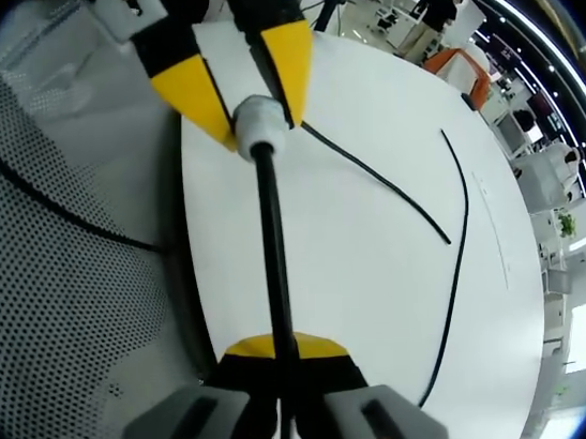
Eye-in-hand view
<question>For this photo, is the spot at pixel column 181, row 153 or the spot at pixel column 406, row 200 closer to the camera?</question>
<answer>The spot at pixel column 181, row 153</answer>
<question>How much distance separates the camera from the spot at pixel column 279, row 116, in cm?</question>
<answer>About 8.6 cm</answer>
<question>Estimate how far from the lens the spot at pixel column 371, row 207 is. Answer in cm.</question>
<answer>About 24.8 cm</answer>
<question>Estimate depth: the spot at pixel column 399, row 177. Answer in cm.</question>
<answer>About 28.5 cm</answer>
